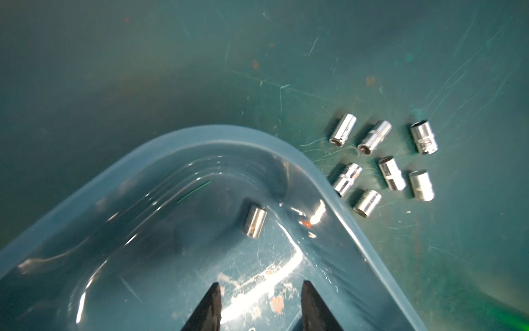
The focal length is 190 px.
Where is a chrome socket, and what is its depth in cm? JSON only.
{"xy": [254, 221], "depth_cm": 12.6}
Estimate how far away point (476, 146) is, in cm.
17.9
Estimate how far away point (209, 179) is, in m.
0.120
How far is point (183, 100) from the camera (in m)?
0.115
